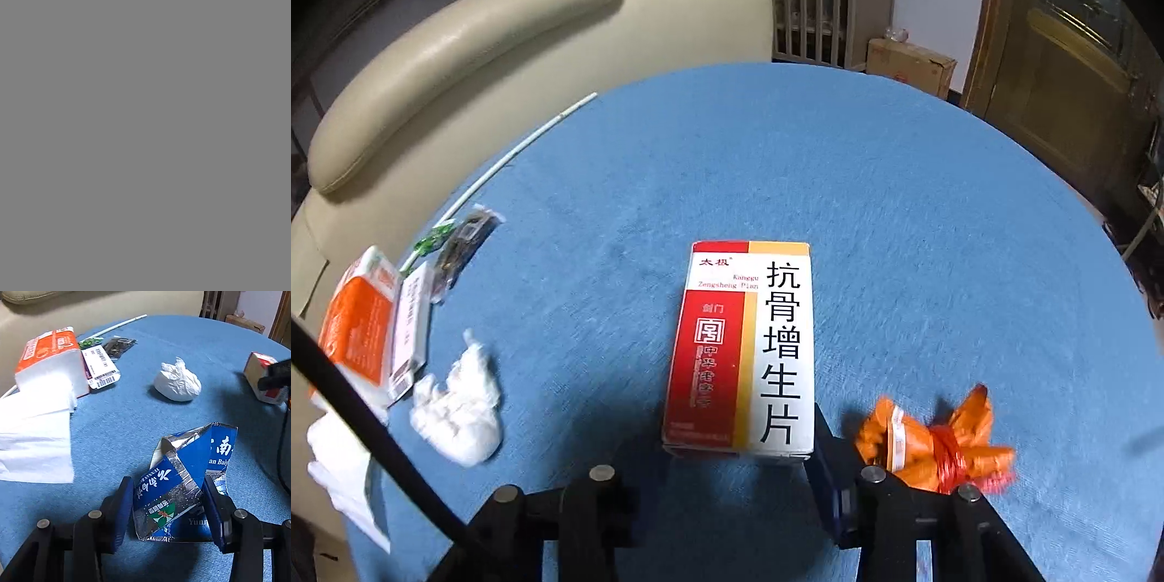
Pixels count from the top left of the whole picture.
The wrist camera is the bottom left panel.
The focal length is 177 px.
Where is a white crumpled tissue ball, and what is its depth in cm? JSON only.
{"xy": [177, 382], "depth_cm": 19.7}
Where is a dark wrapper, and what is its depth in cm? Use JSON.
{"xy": [120, 344], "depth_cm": 30.7}
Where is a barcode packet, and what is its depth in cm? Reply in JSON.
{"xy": [101, 367], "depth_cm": 23.7}
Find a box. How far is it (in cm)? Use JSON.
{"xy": [254, 371], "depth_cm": 25.6}
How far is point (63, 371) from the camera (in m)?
0.17
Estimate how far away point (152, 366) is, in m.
0.28
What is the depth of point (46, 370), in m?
0.16
